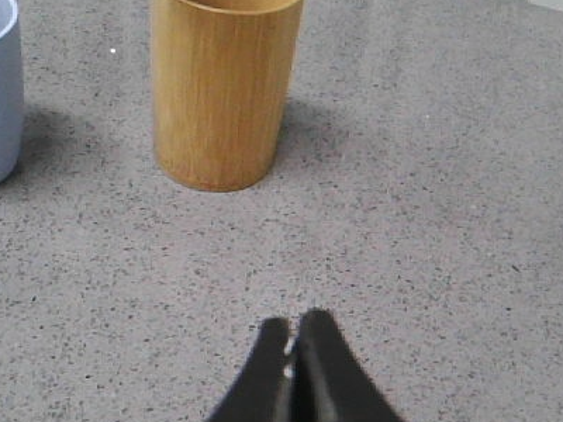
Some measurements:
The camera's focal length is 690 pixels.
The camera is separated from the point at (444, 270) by 41.4 cm.
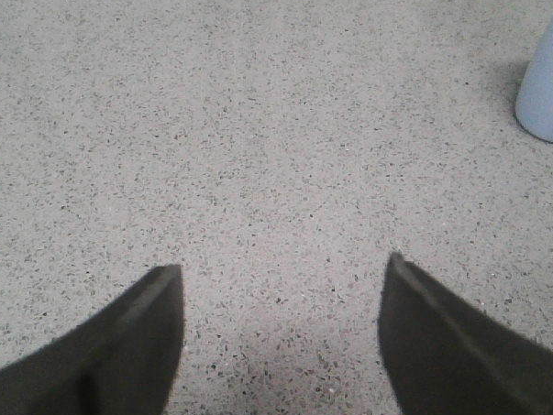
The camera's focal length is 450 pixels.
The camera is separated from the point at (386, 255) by 28.4 cm.
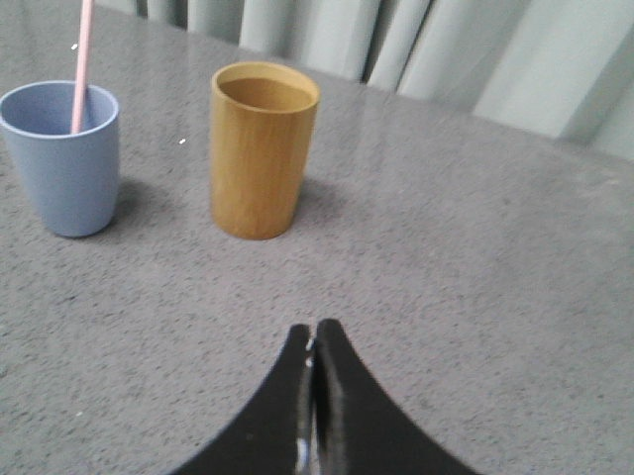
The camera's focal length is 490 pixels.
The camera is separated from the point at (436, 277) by 43.8 cm.
